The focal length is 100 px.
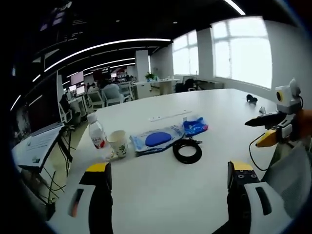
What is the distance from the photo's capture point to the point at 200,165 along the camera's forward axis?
0.290 meters

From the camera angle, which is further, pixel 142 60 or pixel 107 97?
pixel 142 60

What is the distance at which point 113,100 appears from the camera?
2.107 metres

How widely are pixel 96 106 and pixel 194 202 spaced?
9.206 ft

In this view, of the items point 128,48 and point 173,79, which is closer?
point 173,79

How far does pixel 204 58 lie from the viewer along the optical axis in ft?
8.747

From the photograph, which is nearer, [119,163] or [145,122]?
[119,163]

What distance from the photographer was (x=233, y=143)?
14.01 inches

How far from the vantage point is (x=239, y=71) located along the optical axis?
1.878m

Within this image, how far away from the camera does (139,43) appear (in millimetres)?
3998

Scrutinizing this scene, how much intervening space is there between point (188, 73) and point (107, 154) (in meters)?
4.080

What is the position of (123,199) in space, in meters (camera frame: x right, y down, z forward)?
(-0.111, 0.206, 0.192)

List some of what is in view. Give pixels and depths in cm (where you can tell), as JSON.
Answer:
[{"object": "water bottle", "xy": [96, 136]}, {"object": "long white power strip", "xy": [170, 115], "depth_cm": 65.2}, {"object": "coiled black cable", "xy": [188, 151]}, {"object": "paper cup", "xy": [118, 143], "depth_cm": 30.5}, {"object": "white table", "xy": [161, 190], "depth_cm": 22.5}, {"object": "blue packet", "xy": [195, 126], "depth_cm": 48.0}]

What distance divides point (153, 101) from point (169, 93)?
275.1 centimetres

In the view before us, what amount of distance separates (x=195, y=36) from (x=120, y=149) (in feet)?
13.244

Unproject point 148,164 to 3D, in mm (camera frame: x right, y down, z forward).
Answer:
(-58, 144, 312)

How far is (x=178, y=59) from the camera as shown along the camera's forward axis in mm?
3959

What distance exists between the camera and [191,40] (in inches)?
114.17
